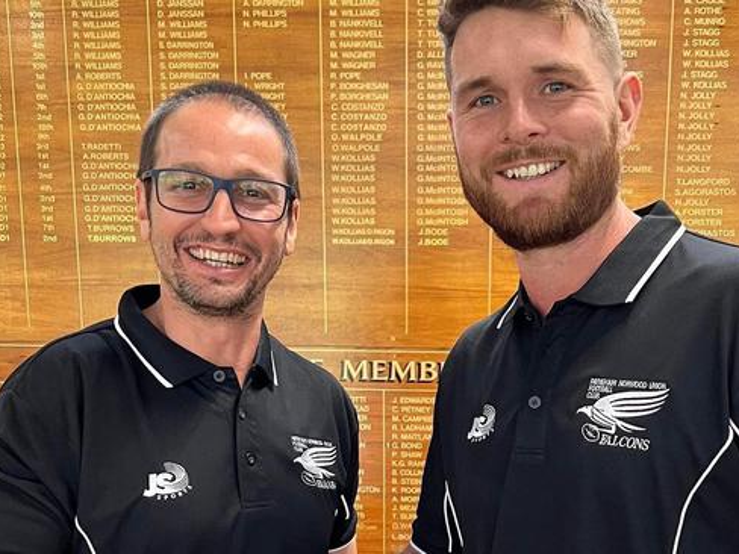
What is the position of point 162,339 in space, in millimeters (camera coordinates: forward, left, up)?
(1400, 417, -127)

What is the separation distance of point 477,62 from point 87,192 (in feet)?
5.03

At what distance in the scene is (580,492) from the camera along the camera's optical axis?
1.03 metres

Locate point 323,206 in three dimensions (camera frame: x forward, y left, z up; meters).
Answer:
(2.17, 0.15, 0.22)

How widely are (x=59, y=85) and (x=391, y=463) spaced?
5.29 feet

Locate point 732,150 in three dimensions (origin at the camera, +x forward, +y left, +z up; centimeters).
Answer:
(204, -113, 39)

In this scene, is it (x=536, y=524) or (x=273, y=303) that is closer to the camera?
(x=536, y=524)

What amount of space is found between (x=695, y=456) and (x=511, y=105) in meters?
0.63

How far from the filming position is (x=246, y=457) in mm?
1328

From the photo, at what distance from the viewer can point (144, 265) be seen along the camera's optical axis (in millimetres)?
2246

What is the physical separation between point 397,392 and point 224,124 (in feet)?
3.76

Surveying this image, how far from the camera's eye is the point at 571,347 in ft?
3.63

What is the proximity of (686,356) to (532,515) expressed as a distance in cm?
35

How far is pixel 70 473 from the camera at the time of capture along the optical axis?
4.24ft

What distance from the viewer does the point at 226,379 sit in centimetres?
140

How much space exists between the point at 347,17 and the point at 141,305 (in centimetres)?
111

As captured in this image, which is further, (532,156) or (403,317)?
(403,317)

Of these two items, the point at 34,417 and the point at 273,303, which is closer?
the point at 34,417

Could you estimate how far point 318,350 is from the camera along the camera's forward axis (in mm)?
2221

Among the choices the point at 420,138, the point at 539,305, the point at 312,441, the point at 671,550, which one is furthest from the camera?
the point at 420,138

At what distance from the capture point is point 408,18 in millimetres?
2079

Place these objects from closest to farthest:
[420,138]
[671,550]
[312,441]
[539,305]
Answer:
[671,550] → [539,305] → [312,441] → [420,138]

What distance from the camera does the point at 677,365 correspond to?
101cm
